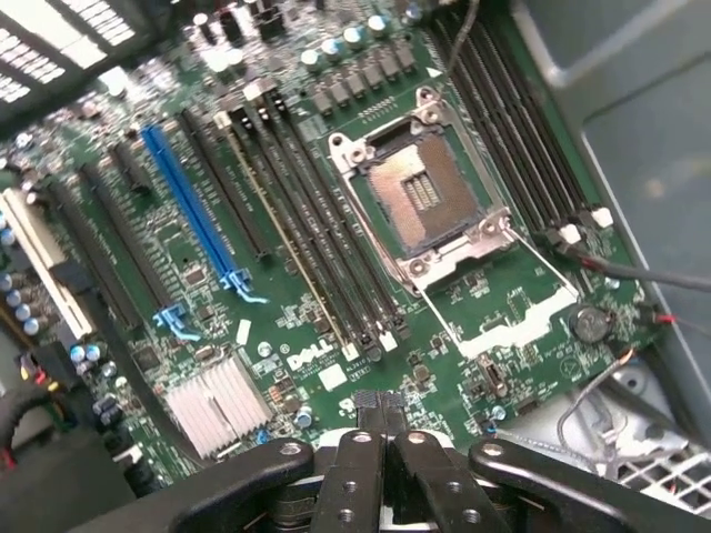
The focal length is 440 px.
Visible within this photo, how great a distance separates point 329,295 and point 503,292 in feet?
0.332

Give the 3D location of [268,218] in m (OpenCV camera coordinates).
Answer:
(-0.048, -0.030, 0.246)

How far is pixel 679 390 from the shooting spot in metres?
0.277

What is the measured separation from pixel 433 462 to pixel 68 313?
21.7 centimetres

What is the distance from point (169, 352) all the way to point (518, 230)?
0.696 ft

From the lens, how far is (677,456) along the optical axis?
0.836 ft

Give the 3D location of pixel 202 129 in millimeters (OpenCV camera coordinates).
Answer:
(-84, -79, 242)

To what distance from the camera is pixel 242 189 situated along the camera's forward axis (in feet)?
0.805

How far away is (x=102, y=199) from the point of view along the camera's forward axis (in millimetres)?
235

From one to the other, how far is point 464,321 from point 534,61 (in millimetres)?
154

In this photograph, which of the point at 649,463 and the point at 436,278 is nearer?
the point at 436,278

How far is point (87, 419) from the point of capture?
0.766 ft

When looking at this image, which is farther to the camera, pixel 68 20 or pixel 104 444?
pixel 104 444

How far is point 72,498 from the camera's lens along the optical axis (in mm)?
192

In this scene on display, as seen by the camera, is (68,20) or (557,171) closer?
(68,20)

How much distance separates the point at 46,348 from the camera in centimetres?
23.3

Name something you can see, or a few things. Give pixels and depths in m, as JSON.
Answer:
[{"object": "socket", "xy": [428, 195], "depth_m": 0.248}]

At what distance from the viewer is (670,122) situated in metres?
0.187
